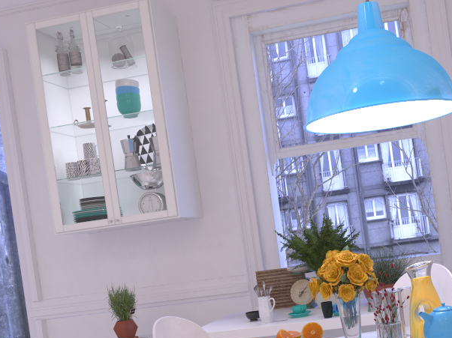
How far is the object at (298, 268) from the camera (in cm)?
382.9
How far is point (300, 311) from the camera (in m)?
3.409
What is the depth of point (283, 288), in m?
3.939
